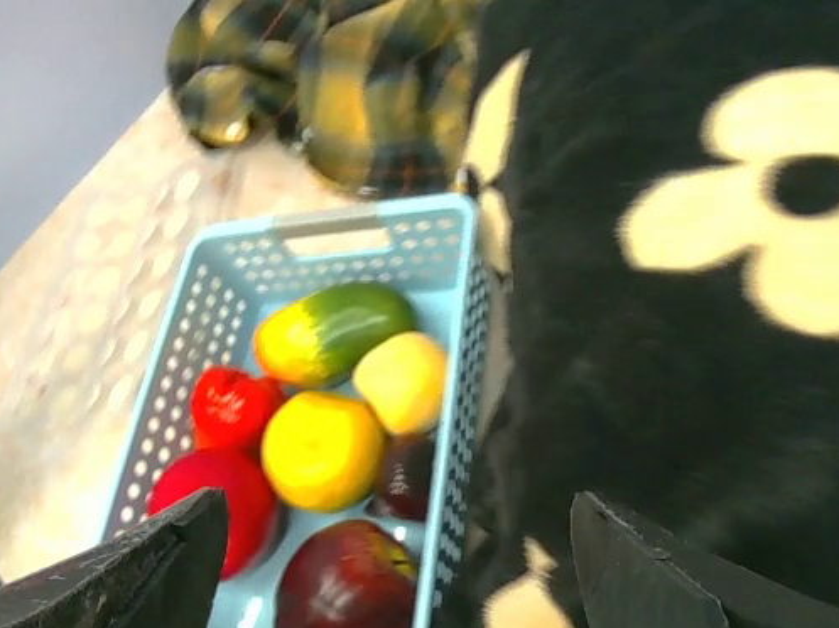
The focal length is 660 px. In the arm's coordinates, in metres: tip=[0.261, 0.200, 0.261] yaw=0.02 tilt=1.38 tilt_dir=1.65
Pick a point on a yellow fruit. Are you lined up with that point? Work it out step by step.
Yellow fruit: at (321, 451)
Going straight down, the gripper lands at: (490, 596)
Error right in the image ≈ -0.111 m
Error up in the image ≈ 0.109 m
Image right, in the arm's axes = (cos(yaw), sin(yaw)) = (cos(0.02), sin(0.02)) = (1.000, 0.020)
Image up, in the arm's axes = (-sin(yaw), cos(yaw)) = (-0.020, 1.000)
Move = error right × image right + error up × image up = -0.111 × (1.000, 0.020) + 0.109 × (-0.020, 1.000) = (-0.113, 0.107) m
New position = tip + move = (0.261, 0.200) + (-0.113, 0.107) = (0.148, 0.307) m
Distance to move = √((-0.113)² + 0.107²) = 0.156 m
Lined up (within 0.02 m)? 0.156 ≥ 0.02, so no
